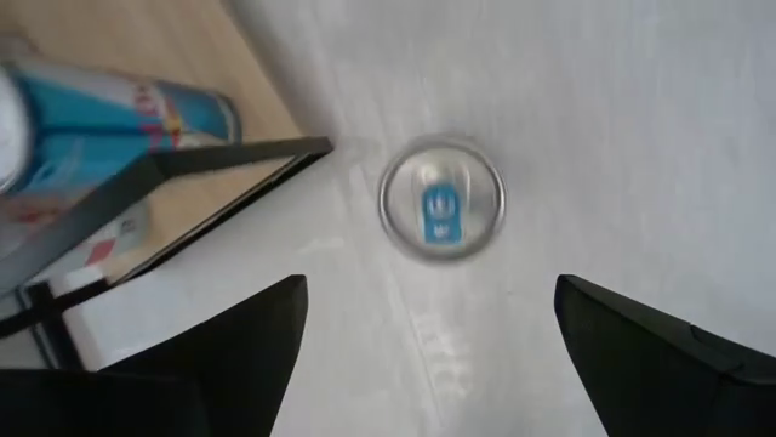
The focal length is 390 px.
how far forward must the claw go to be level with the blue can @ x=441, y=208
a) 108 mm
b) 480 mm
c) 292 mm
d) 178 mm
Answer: d
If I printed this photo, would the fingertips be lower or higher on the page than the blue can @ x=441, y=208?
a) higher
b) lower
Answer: b
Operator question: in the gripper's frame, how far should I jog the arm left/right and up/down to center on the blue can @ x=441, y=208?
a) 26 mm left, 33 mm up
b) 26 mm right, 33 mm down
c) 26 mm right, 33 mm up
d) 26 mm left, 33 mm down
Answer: b
